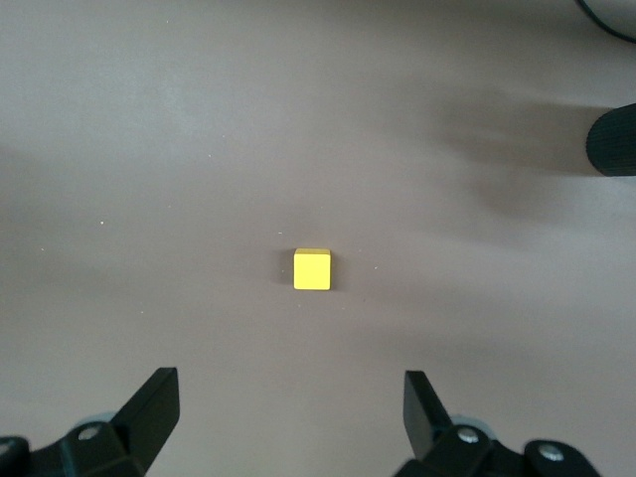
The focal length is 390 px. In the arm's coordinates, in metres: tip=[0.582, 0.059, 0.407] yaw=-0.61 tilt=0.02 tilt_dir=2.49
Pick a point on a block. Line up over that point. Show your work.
Block: pixel (312, 262)
Spot straight below the gripper: (315, 253)
Error right in the picture ≈ -0.003 m
Error up in the picture ≈ -0.013 m
Picture right, in the arm's axes = (cos(yaw), sin(yaw)) = (cos(-0.61), sin(-0.61)) = (0.820, -0.573)
Picture up, in the arm's axes = (-sin(yaw), cos(yaw)) = (0.573, 0.820)
Move = error right · picture right + error up · picture up = -0.003 · (0.820, -0.573) + (-0.013) · (0.573, 0.820) = (-0.010, -0.009) m
Goal = tip + move = (0.582, 0.059) + (-0.010, -0.009) = (0.572, 0.050) m
Distance to move = √((-0.010)² + (-0.009)²) = 0.013 m
Lined up to begin with (within 0.02 m)? 0.013 < 0.02, so yes
